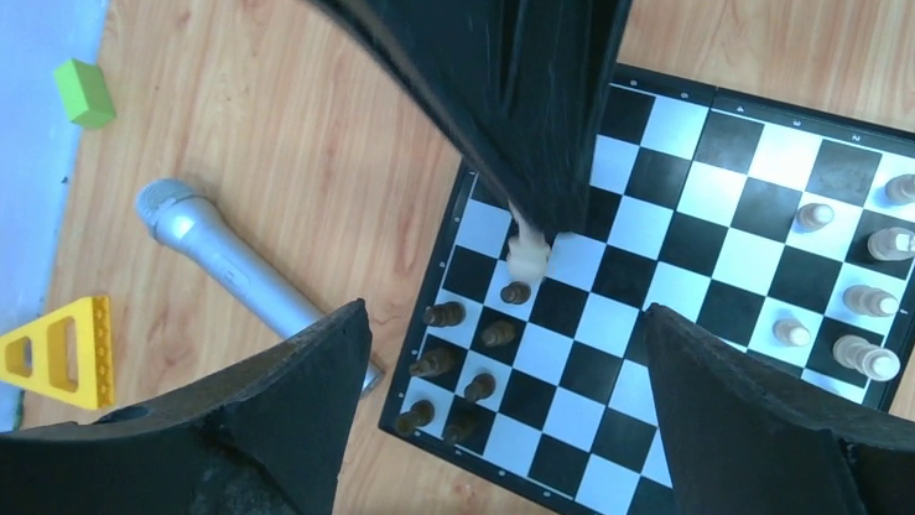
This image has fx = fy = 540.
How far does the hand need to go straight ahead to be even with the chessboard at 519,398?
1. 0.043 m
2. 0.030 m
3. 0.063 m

3.

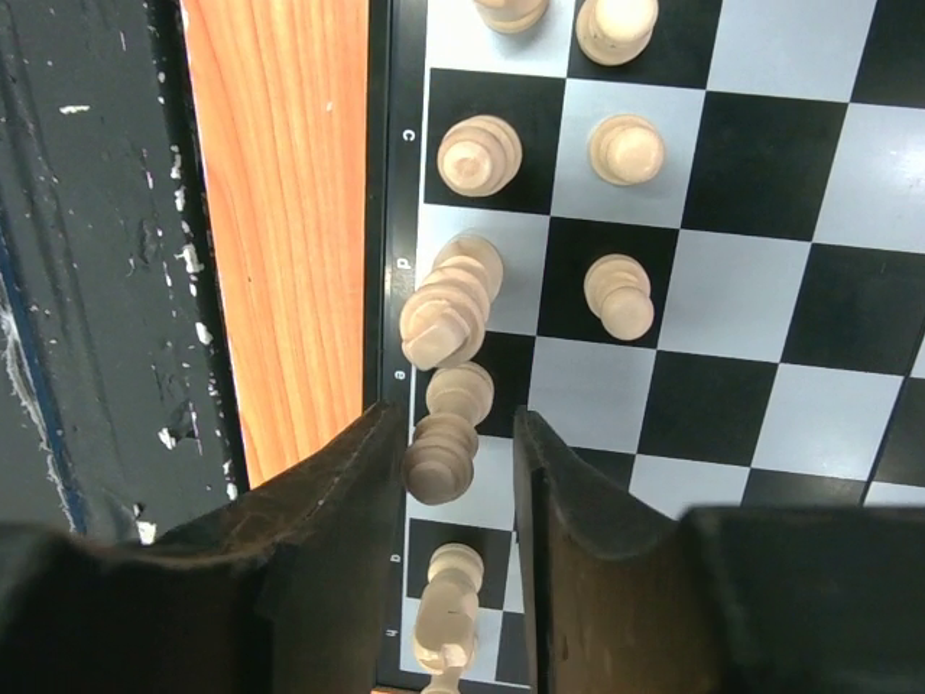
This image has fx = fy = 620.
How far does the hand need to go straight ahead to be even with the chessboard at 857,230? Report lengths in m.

0.033 m

